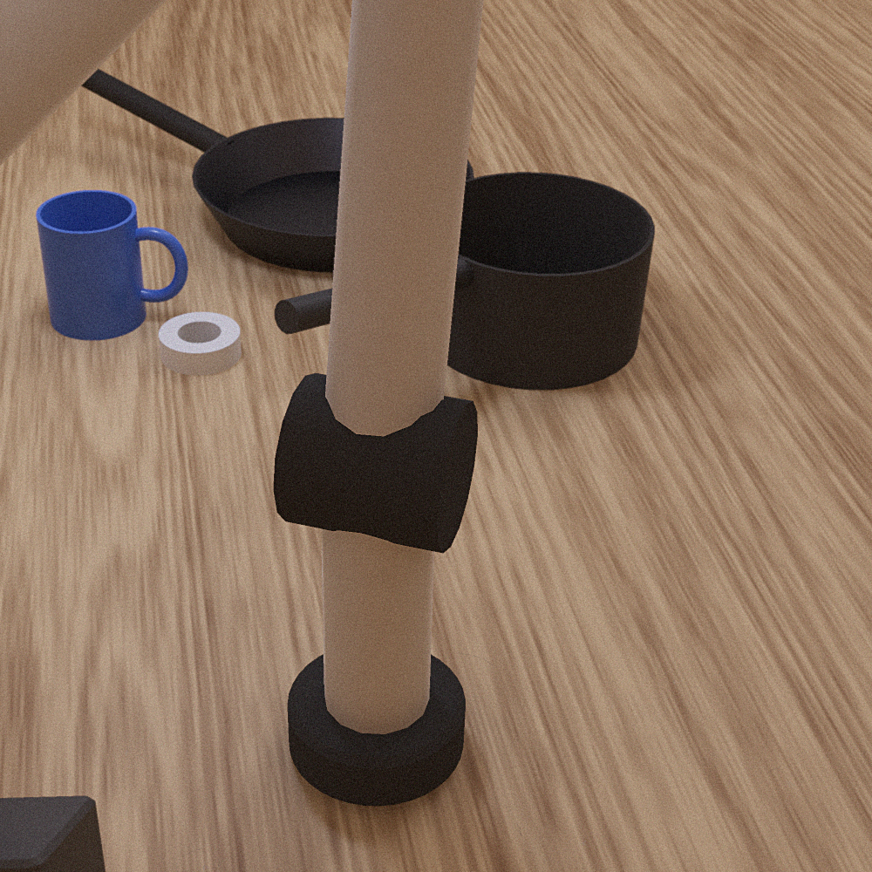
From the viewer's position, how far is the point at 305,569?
35.40 inches

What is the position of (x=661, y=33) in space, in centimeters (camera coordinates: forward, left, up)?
(170.6, -26.0, 46.4)

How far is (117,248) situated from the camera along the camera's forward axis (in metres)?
1.080

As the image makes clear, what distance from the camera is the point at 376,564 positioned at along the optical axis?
67.9 cm

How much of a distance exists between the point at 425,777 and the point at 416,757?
1.6 centimetres

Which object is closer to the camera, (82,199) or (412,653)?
(412,653)

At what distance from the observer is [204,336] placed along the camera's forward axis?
1110mm

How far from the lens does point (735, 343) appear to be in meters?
1.136

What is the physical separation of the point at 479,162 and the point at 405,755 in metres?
0.787

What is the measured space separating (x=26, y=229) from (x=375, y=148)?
2.404ft

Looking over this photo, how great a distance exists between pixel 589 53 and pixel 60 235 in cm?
78.1

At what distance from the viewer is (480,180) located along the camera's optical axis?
1.145 metres

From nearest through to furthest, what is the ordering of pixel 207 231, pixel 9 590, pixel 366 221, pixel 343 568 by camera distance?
pixel 366 221
pixel 343 568
pixel 9 590
pixel 207 231

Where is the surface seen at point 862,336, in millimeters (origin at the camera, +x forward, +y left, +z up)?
(1150, -331, 78)

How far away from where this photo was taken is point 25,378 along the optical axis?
1.066 meters

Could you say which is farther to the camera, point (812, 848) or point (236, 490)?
point (236, 490)

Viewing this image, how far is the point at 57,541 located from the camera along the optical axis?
3.003 feet
